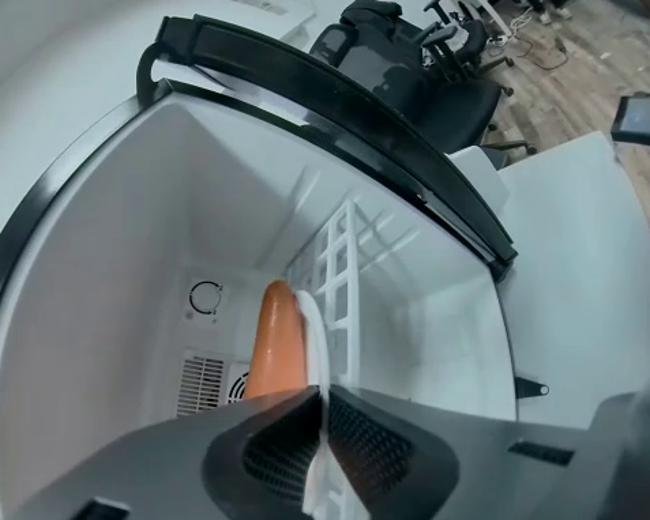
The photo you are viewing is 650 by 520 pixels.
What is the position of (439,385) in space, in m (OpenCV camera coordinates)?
(0.180, 0.191, 0.259)

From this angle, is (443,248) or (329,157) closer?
(329,157)

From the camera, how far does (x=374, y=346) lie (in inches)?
13.36

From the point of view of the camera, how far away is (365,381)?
30.0cm

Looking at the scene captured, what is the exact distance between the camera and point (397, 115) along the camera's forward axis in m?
0.144

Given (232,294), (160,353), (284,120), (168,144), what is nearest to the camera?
(168,144)

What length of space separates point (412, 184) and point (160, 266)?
10.30 inches

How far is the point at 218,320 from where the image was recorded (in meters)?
0.241

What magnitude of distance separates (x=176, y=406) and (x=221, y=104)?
0.298 meters

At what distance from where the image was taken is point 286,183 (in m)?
0.165

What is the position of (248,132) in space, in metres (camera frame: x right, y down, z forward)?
(-0.053, -0.091, 0.130)

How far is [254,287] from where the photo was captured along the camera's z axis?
0.284 meters

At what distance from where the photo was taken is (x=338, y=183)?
16.6 cm

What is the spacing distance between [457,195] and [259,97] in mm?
200

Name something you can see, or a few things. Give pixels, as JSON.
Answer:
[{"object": "plate", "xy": [316, 343]}]

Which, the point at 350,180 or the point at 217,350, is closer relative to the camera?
the point at 350,180

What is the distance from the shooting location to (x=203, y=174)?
0.501ft

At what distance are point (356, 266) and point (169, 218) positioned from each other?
0.171 metres
